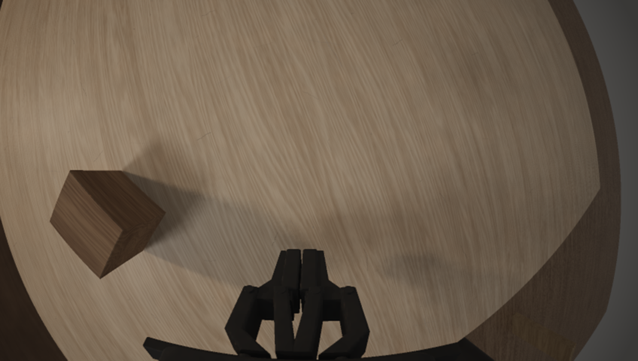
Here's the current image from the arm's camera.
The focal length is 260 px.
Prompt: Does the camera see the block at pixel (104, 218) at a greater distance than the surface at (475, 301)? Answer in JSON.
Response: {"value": false}

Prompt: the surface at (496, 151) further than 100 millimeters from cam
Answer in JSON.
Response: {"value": true}

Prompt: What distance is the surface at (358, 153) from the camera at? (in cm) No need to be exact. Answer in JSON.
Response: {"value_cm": 19}

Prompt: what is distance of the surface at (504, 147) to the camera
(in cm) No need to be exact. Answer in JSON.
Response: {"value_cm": 23}

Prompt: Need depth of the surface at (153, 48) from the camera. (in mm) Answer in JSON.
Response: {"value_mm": 161}

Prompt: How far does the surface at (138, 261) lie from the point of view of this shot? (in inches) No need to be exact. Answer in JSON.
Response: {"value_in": 6}

